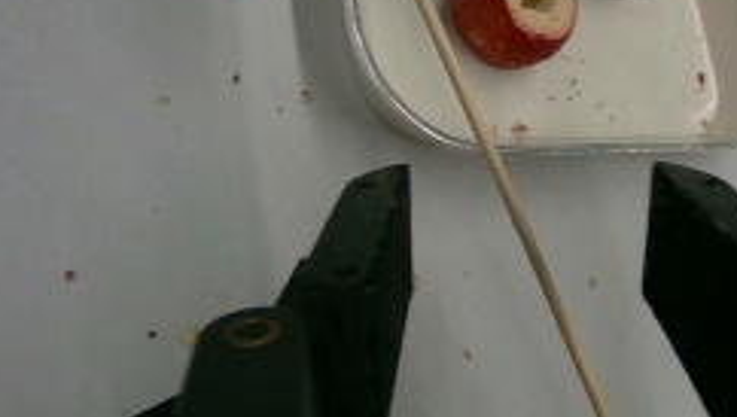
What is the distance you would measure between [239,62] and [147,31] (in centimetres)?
1.8

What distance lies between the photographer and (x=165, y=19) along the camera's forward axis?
5.49 inches

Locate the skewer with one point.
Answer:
(470, 114)

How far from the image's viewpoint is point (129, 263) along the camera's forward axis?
0.420 feet

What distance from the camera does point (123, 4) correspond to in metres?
0.137

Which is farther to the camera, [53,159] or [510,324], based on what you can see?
[510,324]

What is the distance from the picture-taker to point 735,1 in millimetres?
205

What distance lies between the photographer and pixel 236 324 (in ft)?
0.227

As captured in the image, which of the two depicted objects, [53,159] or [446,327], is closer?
[53,159]

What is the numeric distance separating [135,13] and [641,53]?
143 millimetres

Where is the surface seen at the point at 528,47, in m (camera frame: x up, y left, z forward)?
(0.039, -0.039, 0.155)

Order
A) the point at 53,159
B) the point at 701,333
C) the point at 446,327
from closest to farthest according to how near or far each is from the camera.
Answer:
the point at 701,333, the point at 53,159, the point at 446,327

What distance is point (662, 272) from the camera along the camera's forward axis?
0.299 ft

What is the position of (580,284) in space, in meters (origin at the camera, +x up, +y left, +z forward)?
(-0.020, -0.056, 0.171)

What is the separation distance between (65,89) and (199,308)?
4.7cm

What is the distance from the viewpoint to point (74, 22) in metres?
0.132

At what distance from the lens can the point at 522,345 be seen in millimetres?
159

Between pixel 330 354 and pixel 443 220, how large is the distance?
90mm
